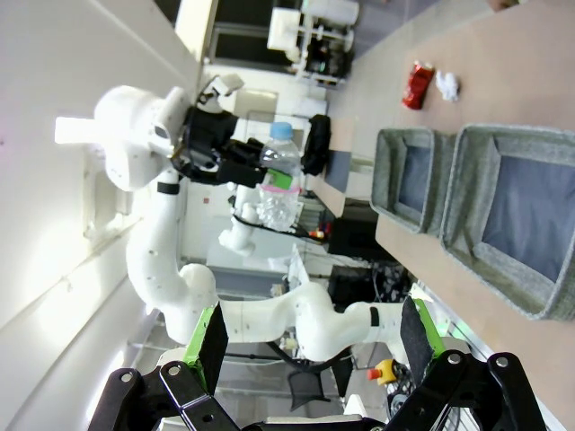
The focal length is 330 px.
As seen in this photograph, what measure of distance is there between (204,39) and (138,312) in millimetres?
4002

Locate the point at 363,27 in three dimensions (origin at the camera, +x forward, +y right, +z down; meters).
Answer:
(3.945, 1.089, -2.767)

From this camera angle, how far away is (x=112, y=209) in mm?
2789

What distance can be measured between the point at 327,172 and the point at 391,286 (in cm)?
114.9

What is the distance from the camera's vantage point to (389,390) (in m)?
0.996

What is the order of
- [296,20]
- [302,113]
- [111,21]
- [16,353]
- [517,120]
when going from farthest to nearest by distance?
[302,113]
[296,20]
[111,21]
[16,353]
[517,120]

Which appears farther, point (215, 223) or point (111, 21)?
point (215, 223)

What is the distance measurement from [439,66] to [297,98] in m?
4.799

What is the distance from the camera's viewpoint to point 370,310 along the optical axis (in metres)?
0.836

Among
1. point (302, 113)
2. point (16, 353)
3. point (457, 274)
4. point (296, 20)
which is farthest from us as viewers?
point (302, 113)

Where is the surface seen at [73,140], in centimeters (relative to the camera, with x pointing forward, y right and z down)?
(199.3, -153.8, -61.6)

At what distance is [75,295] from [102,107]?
2.302 meters

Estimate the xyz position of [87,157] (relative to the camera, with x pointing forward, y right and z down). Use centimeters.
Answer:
(222.9, -155.0, -53.2)

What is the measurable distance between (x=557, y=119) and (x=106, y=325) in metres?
3.423

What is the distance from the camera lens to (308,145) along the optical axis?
230.8 cm

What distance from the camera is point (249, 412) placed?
2.977m

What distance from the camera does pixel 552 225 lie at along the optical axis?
35.0 centimetres

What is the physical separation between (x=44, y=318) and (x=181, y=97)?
2143 millimetres

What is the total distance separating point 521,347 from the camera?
376 mm

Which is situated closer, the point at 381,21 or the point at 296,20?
the point at 381,21

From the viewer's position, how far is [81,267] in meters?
2.246

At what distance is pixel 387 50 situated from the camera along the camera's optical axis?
3086mm

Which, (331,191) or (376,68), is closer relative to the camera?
(331,191)
